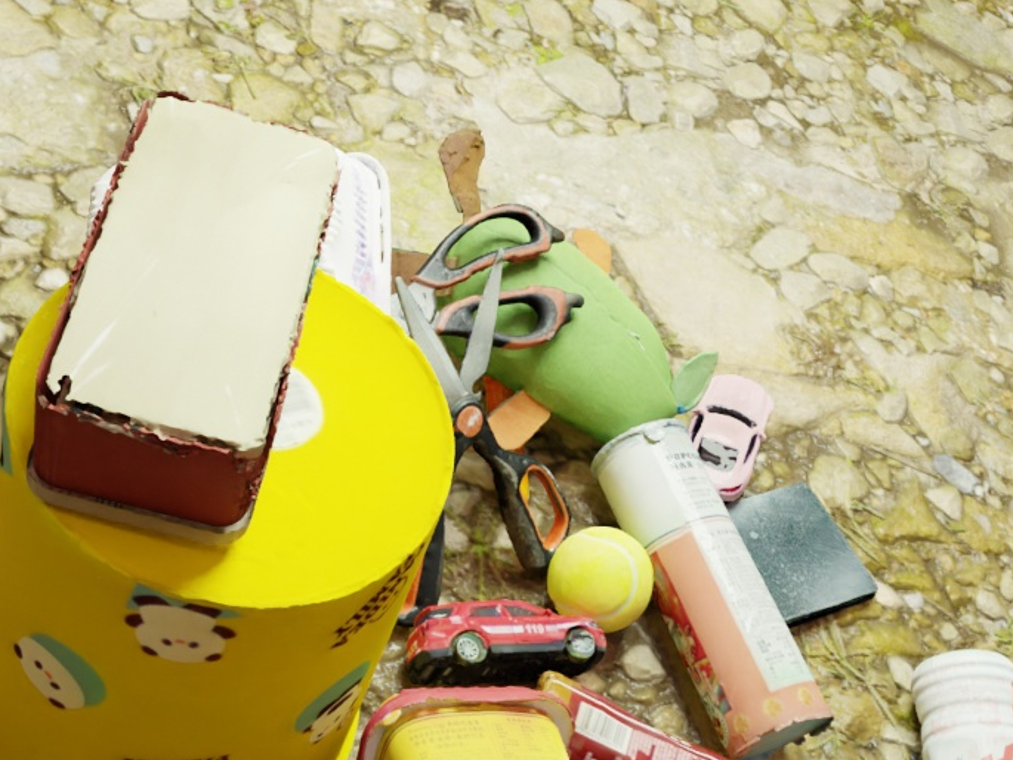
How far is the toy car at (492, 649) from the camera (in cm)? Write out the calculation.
Edge pixels: (406, 644), (605, 641)
Real size ≈ 11.7 cm
Apparent size = √((605 - 406)² + (644 - 641)²) = 199 px
Focal length ≈ 1360 px
Depth = focal length · real size / apparent size = 1360 · 11.7 / 199 = 80.0 cm
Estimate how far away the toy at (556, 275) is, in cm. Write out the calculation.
Edge pixels: (443, 141), (696, 405)
Real size ≈ 24.2 cm
Apparent size = √((696 - 443)² + (405 - 141)²) = 366 px
Depth = focal length · real size / apparent size = 1360 · 24.2 / 366 = 89.9 cm
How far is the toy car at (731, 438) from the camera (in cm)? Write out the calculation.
Edge pixels: (758, 383), (720, 496)
Real size ≈ 8.4 cm
Apparent size = √((758 - 720)² + (496 - 383)²) = 119 px
Depth = focal length · real size / apparent size = 1360 · 8.4 / 119 = 96.0 cm
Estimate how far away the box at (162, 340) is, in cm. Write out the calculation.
Edge pixels: (225, 108), (122, 517)
Real size ≈ 16.1 cm
Apparent size = √((225 - 122)² + (517 - 108)²) = 422 px
Depth = focal length · real size / apparent size = 1360 · 16.1 / 422 = 51.9 cm
